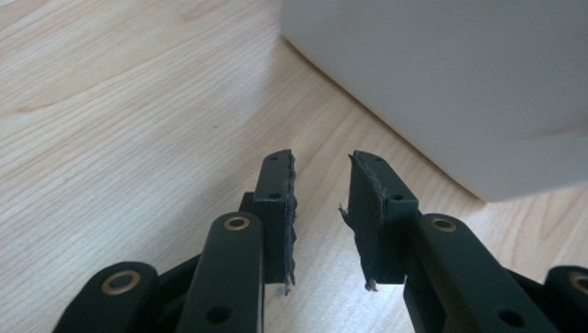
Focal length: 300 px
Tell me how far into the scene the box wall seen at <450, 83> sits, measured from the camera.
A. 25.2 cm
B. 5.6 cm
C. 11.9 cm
C
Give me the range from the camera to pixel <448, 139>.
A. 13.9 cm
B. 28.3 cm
A
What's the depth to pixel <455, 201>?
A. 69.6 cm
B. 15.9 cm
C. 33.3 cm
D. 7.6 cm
B
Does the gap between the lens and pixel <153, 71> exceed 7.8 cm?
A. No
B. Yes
B
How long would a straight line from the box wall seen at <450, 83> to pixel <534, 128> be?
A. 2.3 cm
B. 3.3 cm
B
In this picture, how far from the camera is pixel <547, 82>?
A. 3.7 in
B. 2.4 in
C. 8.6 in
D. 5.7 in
A
